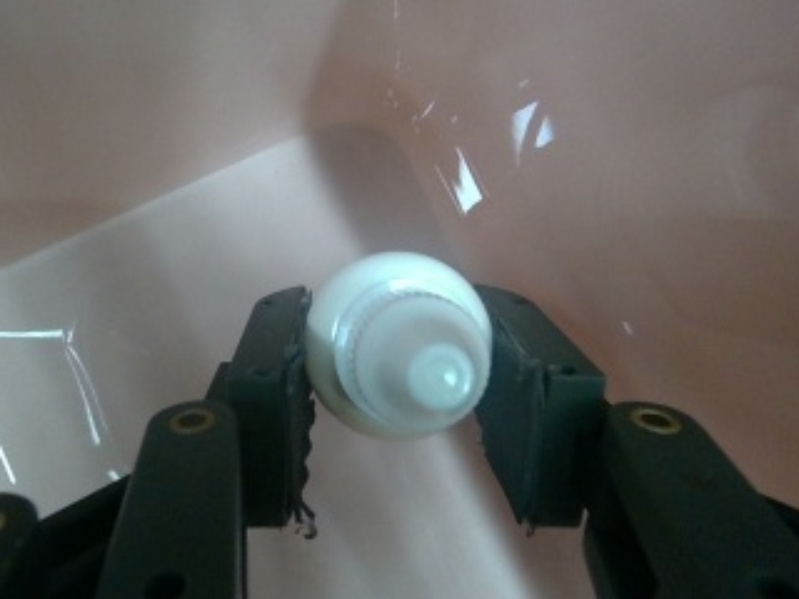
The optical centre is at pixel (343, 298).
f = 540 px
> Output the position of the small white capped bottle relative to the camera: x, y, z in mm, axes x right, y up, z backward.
(9, -6, -78)
